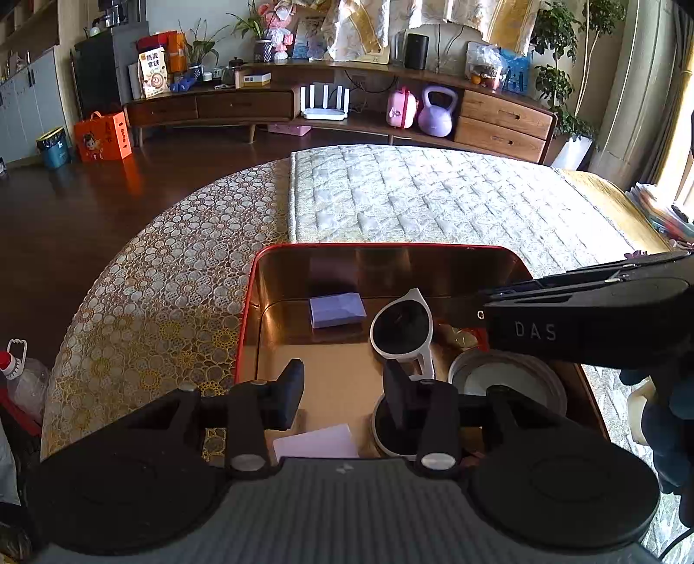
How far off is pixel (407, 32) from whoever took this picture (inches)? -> 51.6 in
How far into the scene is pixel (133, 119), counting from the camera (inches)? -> 60.8 in
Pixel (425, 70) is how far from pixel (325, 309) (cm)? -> 181.5 cm
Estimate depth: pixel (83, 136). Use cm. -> 148.4 cm
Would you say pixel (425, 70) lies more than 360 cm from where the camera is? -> no
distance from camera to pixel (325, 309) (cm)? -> 21.6 cm
